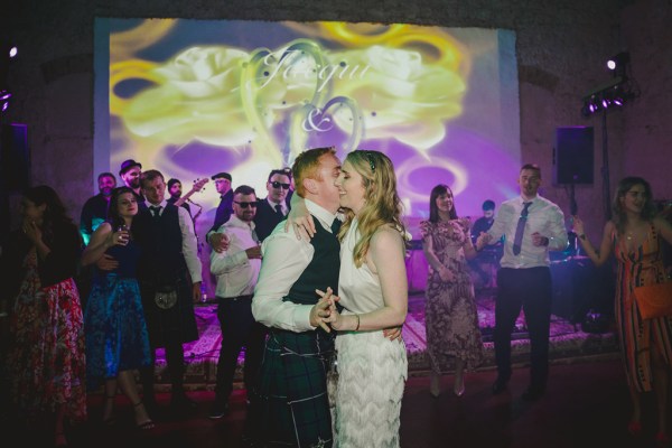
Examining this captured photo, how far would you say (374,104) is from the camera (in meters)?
7.63

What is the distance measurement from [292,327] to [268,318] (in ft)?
0.30

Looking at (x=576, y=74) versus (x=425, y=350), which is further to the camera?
(x=576, y=74)

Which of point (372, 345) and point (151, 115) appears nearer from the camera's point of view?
point (372, 345)

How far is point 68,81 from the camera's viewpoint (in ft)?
23.9

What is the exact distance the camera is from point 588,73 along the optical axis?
8.47 meters

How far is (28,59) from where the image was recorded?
723 centimetres

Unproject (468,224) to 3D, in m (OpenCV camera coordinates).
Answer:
(1.14, 0.00, 3.99)

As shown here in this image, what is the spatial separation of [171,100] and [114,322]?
481 centimetres

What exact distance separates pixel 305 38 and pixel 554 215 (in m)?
5.26

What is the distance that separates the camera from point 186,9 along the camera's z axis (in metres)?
7.38

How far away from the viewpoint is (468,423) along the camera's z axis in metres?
3.33

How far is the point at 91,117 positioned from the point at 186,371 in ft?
16.0

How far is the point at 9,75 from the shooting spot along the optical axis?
7246 millimetres

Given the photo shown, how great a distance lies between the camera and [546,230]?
12.8ft

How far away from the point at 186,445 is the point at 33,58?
6.88 meters

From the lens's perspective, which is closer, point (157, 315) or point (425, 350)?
point (157, 315)

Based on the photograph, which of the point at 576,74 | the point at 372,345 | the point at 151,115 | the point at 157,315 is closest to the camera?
the point at 372,345

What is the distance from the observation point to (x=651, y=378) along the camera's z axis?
122 inches

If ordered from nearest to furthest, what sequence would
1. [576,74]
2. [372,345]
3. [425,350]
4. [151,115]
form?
[372,345]
[425,350]
[151,115]
[576,74]

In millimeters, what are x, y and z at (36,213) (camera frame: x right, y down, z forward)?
(-1999, -71, 3111)

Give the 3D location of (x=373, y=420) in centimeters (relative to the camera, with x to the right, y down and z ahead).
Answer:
(14, 75, 177)

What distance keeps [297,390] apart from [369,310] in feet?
1.30
